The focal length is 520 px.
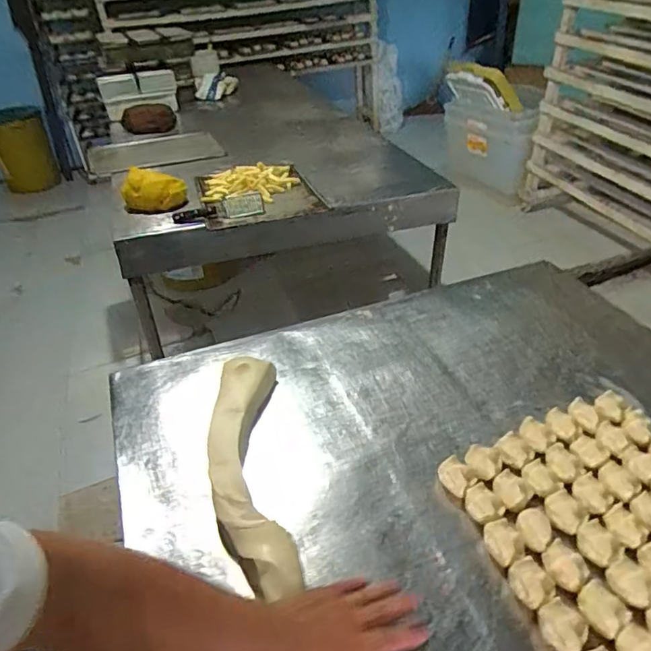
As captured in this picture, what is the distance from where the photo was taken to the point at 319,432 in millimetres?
798

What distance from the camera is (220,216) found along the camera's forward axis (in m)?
1.388

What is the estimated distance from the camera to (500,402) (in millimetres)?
851

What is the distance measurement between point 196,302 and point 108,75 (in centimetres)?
116.6

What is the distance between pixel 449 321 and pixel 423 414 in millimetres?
252

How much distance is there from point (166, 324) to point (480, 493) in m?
2.280

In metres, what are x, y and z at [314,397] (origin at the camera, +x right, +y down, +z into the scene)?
(-0.019, 0.120, 0.866)

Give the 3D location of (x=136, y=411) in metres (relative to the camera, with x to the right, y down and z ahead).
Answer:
(-0.309, 0.140, 0.843)

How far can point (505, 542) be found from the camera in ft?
2.096

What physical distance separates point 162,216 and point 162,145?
37.10 inches

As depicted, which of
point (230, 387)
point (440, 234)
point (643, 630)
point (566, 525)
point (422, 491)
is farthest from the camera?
point (440, 234)

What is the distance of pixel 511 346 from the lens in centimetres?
95.9

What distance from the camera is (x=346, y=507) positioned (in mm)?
707

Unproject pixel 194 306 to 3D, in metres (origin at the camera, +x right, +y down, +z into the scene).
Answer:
(-0.679, -0.099, 2.675)

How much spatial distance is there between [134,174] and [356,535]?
4.014ft

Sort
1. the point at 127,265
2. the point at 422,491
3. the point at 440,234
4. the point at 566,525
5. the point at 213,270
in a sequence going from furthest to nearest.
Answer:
1. the point at 213,270
2. the point at 440,234
3. the point at 127,265
4. the point at 422,491
5. the point at 566,525

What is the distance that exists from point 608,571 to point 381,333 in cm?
53.1

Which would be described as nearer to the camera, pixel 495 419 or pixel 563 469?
pixel 563 469

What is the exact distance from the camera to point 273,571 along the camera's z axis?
0.597 meters

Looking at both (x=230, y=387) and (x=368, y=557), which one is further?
(x=230, y=387)

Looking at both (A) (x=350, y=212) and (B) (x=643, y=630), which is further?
(A) (x=350, y=212)

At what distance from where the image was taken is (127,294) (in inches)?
107.78

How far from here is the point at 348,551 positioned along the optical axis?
65.4cm
